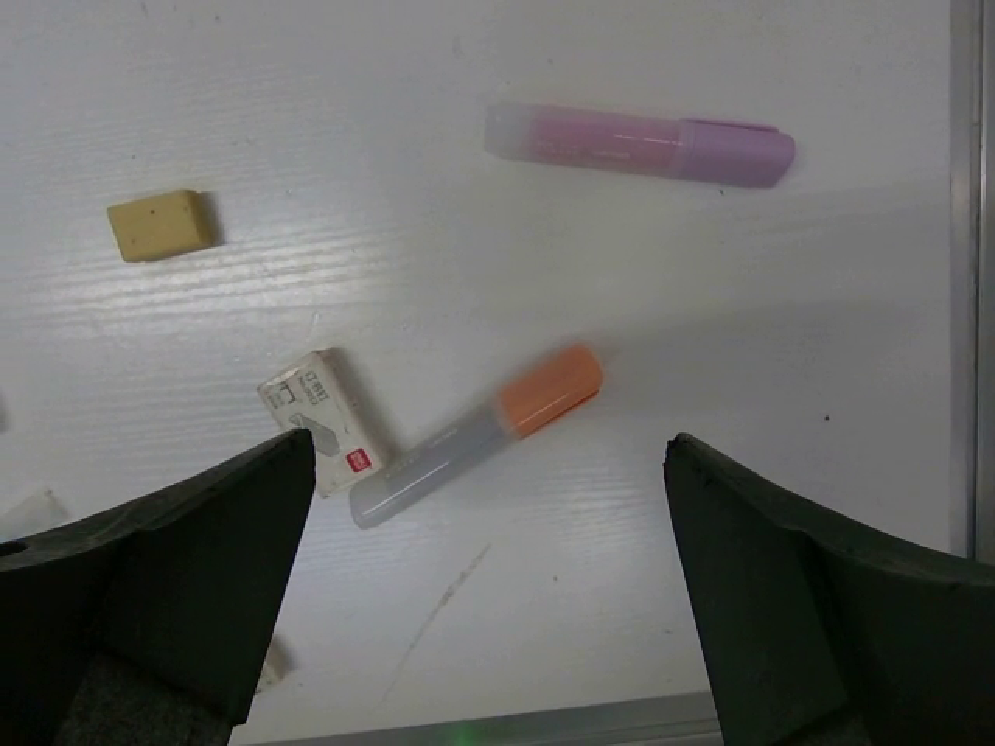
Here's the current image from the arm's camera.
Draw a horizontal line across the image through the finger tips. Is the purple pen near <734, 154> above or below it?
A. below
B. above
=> B
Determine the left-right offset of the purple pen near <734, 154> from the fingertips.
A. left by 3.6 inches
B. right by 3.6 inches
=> B
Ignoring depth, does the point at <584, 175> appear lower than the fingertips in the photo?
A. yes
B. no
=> B
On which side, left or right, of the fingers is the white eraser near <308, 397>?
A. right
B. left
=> B
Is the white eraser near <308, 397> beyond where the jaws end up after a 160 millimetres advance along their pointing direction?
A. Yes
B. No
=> B
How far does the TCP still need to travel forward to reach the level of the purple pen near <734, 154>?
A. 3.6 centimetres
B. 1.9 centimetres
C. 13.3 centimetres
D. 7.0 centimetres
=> C
